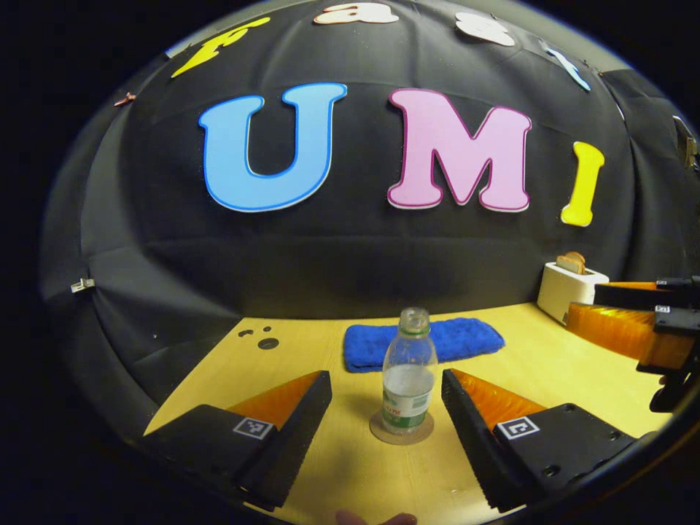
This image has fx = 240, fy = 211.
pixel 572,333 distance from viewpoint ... 366 millimetres
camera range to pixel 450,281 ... 515 millimetres
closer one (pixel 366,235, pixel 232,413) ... pixel 232,413
